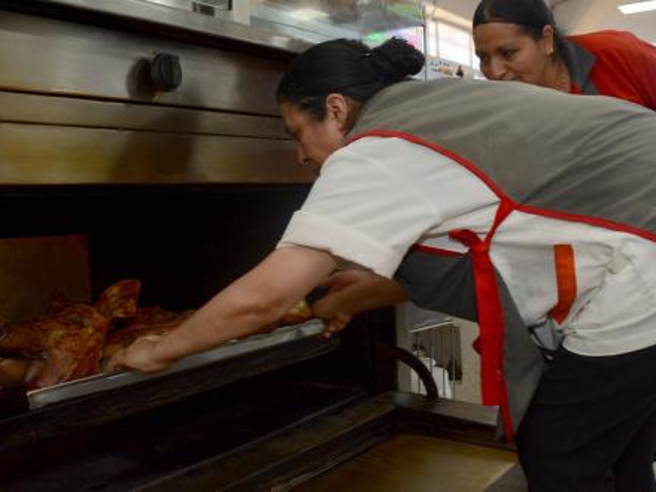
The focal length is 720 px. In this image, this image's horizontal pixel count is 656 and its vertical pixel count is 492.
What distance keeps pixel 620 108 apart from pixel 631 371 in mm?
408

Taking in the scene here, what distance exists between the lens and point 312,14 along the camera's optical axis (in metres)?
1.79

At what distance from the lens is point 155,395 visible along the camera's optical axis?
1.26 metres

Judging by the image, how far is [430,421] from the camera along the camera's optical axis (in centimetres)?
177

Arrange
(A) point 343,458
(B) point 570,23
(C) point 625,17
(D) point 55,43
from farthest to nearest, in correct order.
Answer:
(C) point 625,17 > (B) point 570,23 > (A) point 343,458 > (D) point 55,43

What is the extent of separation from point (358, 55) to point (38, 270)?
1008mm

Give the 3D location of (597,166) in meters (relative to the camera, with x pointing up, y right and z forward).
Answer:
(0.12, 0.39, 1.06)

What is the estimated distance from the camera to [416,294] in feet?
3.76

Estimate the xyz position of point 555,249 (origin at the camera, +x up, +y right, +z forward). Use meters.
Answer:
(-0.01, 0.33, 1.05)

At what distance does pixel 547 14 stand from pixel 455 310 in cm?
94

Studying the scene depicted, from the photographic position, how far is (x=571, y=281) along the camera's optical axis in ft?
3.45

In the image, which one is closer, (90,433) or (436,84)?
(436,84)

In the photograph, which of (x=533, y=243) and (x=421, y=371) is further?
(x=421, y=371)

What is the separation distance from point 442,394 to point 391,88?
1745 mm

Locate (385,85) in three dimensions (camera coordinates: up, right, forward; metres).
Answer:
(0.27, 0.10, 1.22)

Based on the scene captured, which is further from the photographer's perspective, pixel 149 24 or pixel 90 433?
pixel 90 433

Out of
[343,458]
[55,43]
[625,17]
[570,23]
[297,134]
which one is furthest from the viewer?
[625,17]

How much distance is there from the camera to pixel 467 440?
1725 mm

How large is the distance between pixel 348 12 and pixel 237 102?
81 centimetres

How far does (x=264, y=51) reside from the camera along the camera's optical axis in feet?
4.21

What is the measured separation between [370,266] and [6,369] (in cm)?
65

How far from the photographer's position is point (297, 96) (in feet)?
3.87

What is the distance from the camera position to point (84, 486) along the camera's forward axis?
1.48m
